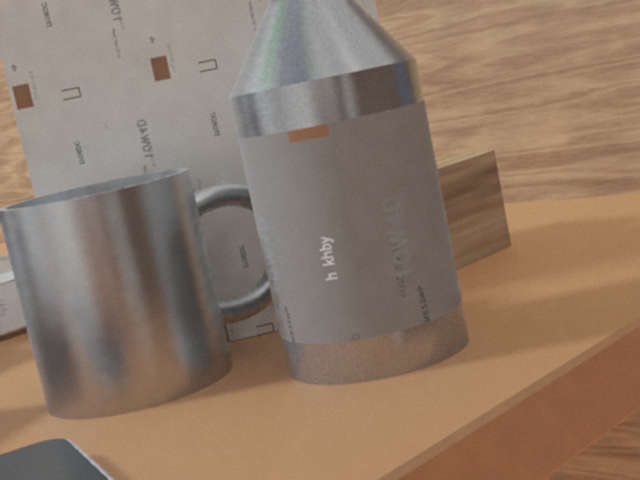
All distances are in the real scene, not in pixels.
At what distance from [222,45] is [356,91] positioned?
0.12 meters

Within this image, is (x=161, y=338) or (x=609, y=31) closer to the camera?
(x=161, y=338)

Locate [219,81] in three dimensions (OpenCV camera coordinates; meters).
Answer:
(-0.042, -0.066, 0.451)

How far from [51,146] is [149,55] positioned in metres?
0.06

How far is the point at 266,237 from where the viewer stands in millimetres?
376

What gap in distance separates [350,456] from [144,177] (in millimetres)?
186

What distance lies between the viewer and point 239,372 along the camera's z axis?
1.355 ft

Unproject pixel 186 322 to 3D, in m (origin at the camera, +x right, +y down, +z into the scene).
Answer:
(-0.049, 0.030, 0.396)

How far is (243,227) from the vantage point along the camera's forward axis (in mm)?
460

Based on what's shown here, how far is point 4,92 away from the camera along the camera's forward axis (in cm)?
142.5

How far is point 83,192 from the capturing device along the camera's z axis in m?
0.45

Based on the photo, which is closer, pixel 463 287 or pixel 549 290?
pixel 549 290

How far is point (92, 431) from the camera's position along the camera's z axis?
37.5cm

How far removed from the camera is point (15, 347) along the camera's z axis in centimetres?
55.6

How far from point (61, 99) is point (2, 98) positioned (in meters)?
1.04

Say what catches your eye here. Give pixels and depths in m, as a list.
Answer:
- mug (124, 291): 0.383 m

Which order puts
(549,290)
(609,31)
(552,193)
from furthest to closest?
(552,193) → (609,31) → (549,290)

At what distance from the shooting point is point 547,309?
0.41 meters
